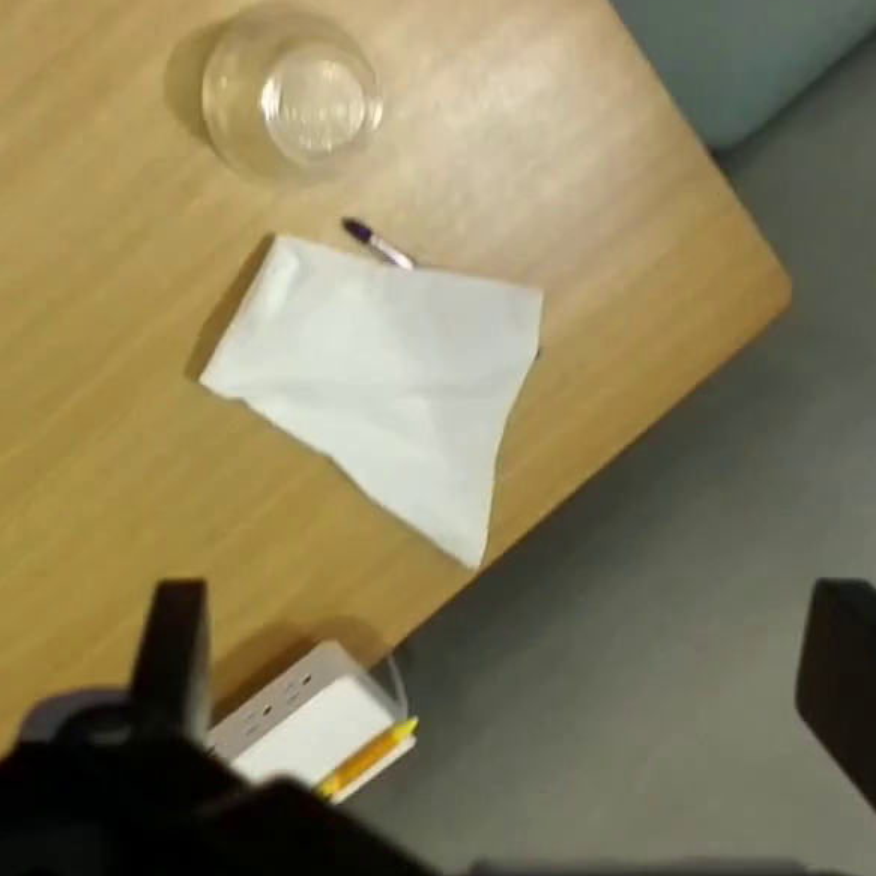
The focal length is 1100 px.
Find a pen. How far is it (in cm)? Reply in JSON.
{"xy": [356, 227], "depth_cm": 62.0}
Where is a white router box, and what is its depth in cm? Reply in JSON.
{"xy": [310, 720], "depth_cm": 62.3}
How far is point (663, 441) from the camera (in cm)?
80.4
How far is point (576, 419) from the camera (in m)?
0.70
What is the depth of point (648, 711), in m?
0.66
